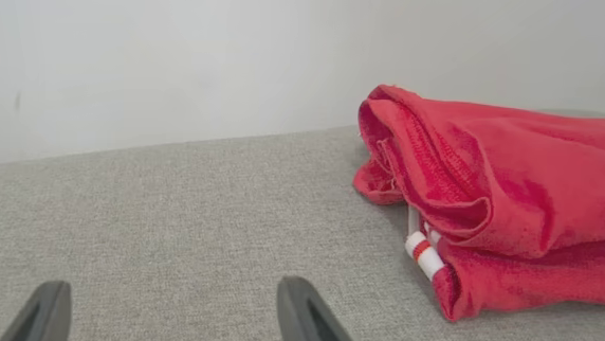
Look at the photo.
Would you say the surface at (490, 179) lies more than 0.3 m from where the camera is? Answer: no
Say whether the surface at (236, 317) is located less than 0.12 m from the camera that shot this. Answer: no
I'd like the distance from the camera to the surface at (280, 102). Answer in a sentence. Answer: It's roughly 0.537 m from the lens.
